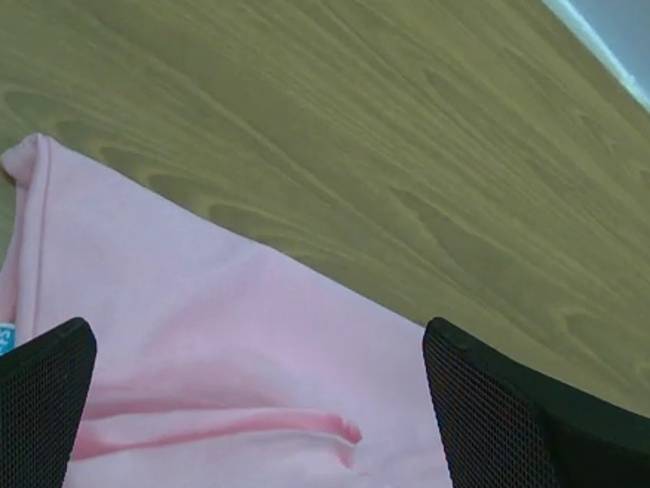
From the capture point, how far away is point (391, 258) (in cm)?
37.6

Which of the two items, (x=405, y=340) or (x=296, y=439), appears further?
(x=405, y=340)

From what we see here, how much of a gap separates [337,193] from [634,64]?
0.370 m

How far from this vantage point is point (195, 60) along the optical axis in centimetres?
31.8

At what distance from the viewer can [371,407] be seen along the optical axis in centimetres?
35.2

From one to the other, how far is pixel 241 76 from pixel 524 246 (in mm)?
249

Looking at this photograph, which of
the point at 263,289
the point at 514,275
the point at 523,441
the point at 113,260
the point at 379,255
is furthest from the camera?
the point at 514,275

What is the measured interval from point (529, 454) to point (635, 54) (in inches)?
22.27

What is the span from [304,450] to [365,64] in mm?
245

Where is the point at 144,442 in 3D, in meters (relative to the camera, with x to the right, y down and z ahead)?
(-0.074, 0.082, 0.232)

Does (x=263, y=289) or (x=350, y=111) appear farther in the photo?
(x=350, y=111)

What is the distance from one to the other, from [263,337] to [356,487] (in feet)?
0.352

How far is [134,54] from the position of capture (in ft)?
0.981

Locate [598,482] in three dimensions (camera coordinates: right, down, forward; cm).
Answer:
(3.3, 2.9, 7.1)

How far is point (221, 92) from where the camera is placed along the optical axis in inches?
12.77

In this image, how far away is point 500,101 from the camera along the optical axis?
1.491 feet

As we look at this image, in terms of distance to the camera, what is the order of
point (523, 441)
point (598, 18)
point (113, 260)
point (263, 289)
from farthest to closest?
1. point (598, 18)
2. point (263, 289)
3. point (113, 260)
4. point (523, 441)

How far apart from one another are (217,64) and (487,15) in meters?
0.241

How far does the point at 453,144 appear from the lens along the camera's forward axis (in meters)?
0.420

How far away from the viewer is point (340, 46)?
14.79 inches

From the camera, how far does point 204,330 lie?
299 mm

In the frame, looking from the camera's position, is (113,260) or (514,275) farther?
(514,275)

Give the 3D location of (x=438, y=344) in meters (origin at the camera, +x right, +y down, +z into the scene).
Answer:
(0.027, 0.024, 0.141)
